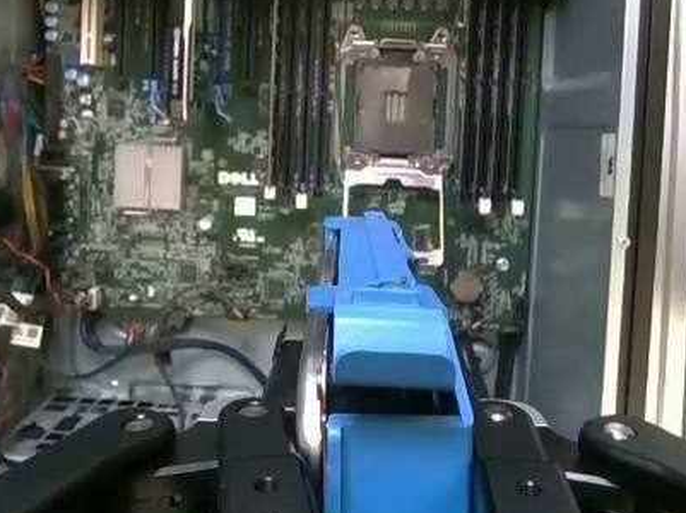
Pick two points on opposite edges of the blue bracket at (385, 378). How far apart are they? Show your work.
Actual size ~ 2.2 cm
Edge pixels: (330, 383), (463, 373)
Size in pixels = sqrt((463 - 330)**2 + (383 - 373)**2) = 133 px
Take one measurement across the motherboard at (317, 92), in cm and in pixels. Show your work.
Actual size ~ 31.8 cm
Edge pixels: (48, 88), (536, 97)
Size in pixels = sqrt((536 - 48)**2 + (97 - 88)**2) = 488 px
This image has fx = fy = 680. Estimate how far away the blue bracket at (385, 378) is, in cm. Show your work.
Distance = focal length * actual size / size in pixels = 680 * 2.2 / 133 = 11.2 cm
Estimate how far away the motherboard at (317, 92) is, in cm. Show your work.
Distance = focal length * actual size / size in pixels = 680 * 31.8 / 488 = 44.3 cm
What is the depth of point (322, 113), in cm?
44.2
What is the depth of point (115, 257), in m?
0.457
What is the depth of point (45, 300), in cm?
43.4
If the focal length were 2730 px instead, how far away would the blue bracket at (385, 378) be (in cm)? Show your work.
Distance = focal length * actual size / size in pixels = 2730 * 2.2 / 133 = 45.2 cm
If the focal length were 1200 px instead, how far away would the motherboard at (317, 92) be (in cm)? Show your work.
Distance = focal length * actual size / size in pixels = 1200 * 31.8 / 488 = 78.2 cm
